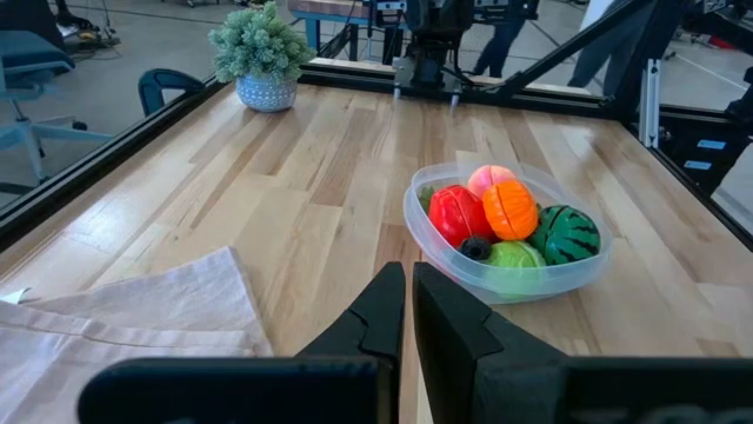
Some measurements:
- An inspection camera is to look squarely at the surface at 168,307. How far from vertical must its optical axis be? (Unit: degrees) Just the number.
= 13
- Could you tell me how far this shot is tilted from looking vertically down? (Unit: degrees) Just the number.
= 54
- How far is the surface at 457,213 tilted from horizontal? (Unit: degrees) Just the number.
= 27
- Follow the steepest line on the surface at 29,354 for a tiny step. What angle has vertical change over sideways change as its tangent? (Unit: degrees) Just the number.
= 22
